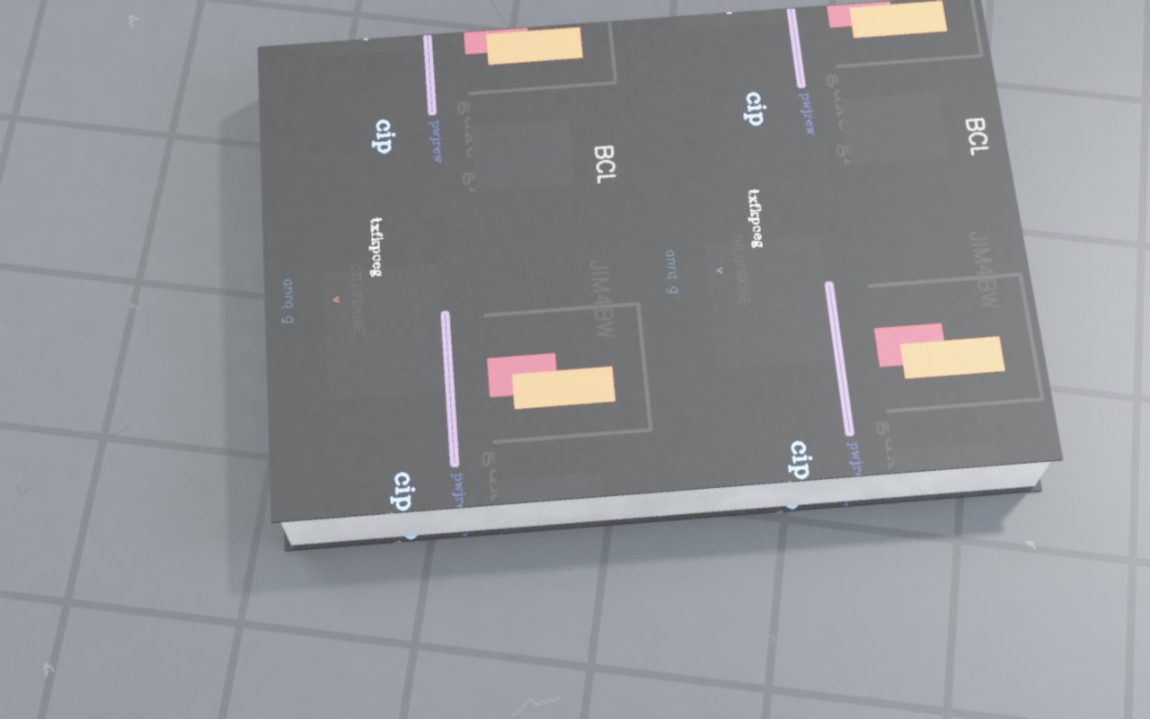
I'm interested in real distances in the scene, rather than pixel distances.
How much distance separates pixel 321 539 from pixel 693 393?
0.12 metres

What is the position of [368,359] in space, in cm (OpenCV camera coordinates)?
(-5.9, 0.0, 58.4)

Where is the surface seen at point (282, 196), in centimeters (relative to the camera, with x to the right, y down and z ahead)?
(-8.6, -4.8, 60.3)

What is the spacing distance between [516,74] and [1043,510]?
203 millimetres

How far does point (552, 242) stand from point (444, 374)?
0.05 meters

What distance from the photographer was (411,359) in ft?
1.91

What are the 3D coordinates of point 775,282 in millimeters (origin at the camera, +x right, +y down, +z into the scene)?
(58, -22, 592)

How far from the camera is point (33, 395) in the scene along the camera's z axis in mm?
611

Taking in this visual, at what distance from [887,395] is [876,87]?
99 mm

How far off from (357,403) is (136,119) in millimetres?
134

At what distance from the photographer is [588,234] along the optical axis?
23.54 inches

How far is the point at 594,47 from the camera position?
62.1 cm

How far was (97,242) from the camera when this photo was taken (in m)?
0.63

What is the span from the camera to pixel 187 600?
0.59 m

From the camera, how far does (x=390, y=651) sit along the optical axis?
1.910 ft

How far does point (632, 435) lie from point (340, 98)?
13.8 cm

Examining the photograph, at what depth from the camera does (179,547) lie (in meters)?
0.59

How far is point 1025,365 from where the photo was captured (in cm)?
58.2
